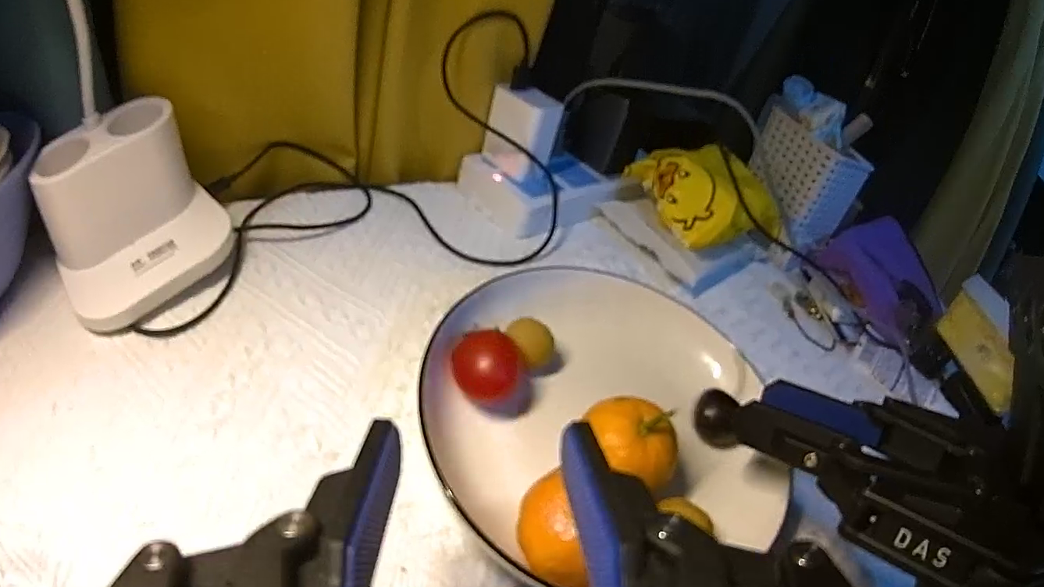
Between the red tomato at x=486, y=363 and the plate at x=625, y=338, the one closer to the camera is the red tomato.
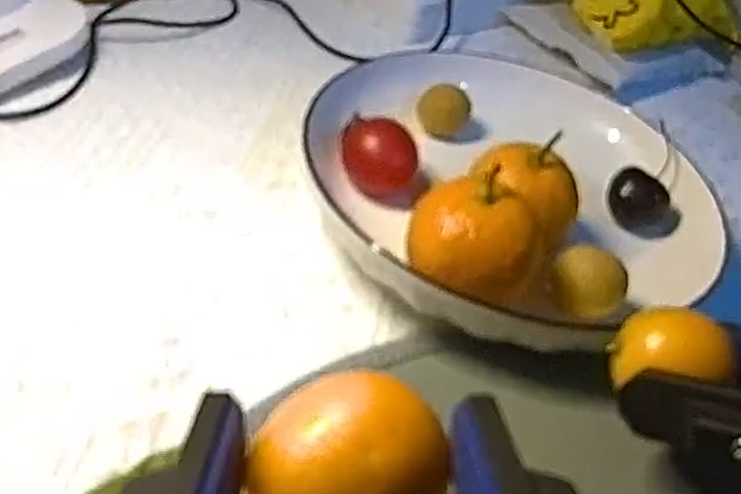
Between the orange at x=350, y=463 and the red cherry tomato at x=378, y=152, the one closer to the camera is the orange.
